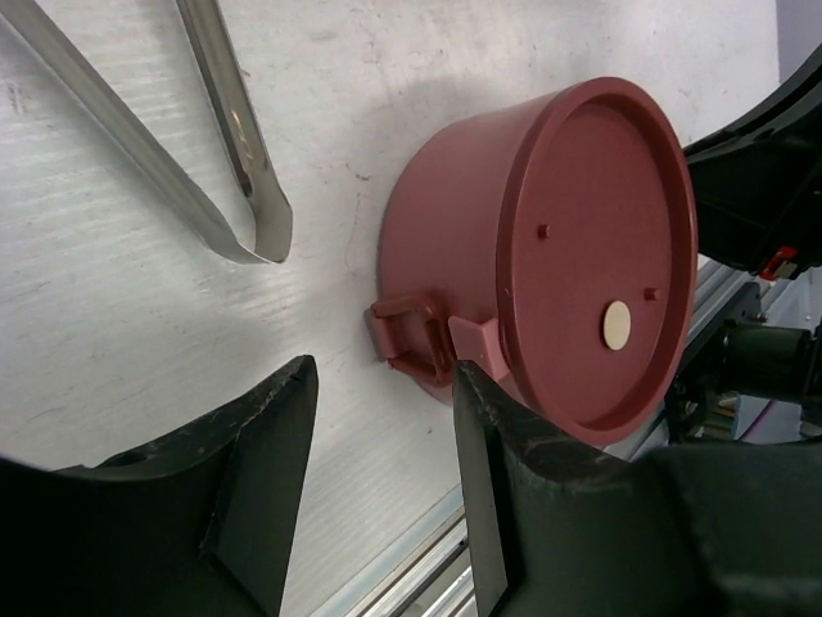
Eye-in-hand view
<question>Work out how far the gripper fingertips are from the lid near <597, 244>. Tell me briefly.</question>
<answer>Roughly 4.6 in.</answer>
<question>Compute the lateral displacement of the small handle near <434, 372> from the center of the fingertips. Tell me briefly.</question>
<answer>From here, 0.7 in to the right.</answer>
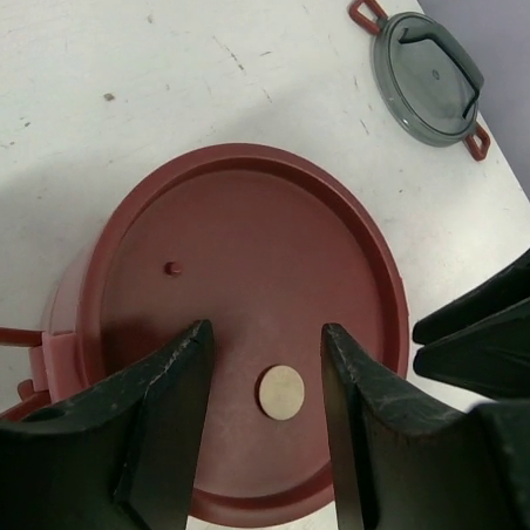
<question>Work out how far the gripper fingertips are from the small handle near <373, 27>. Tell me briefly.</question>
<answer>Roughly 16.2 in.</answer>
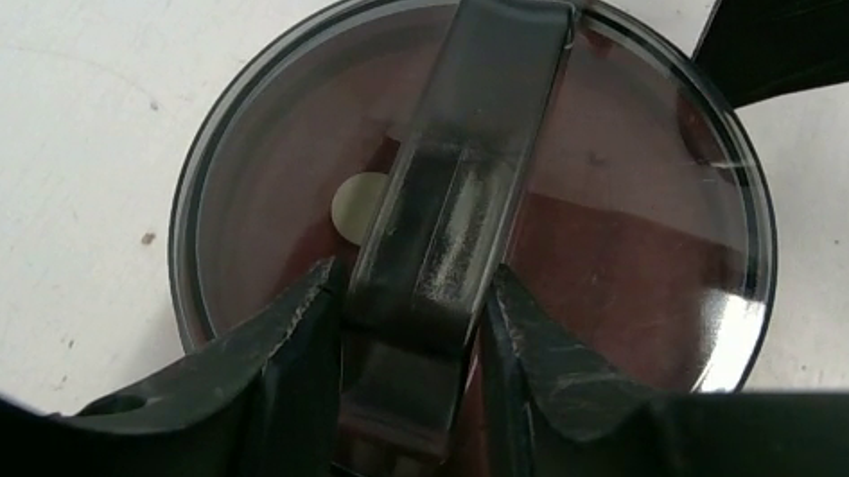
<question>Work out how far the gripper fingertips are from the lid. Tell me briefly.</question>
<answer>Roughly 2.2 in.</answer>
